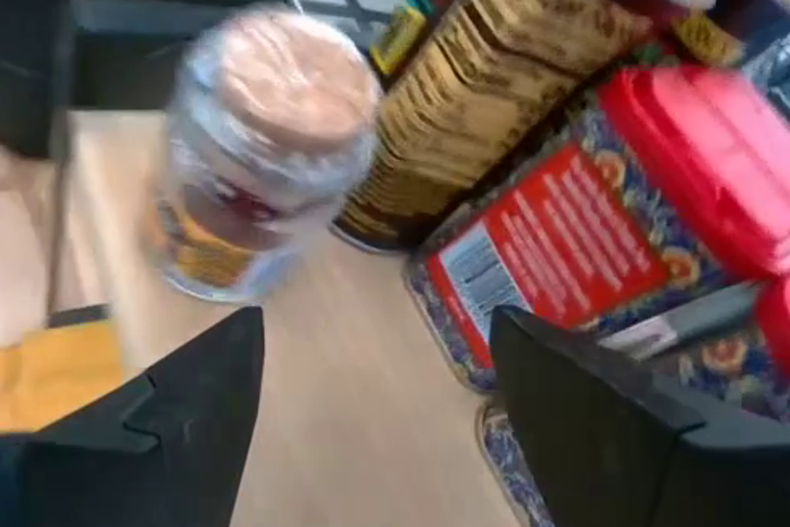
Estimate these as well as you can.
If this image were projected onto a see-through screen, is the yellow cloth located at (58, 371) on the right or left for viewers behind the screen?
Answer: right
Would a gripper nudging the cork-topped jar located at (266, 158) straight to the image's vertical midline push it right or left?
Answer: right
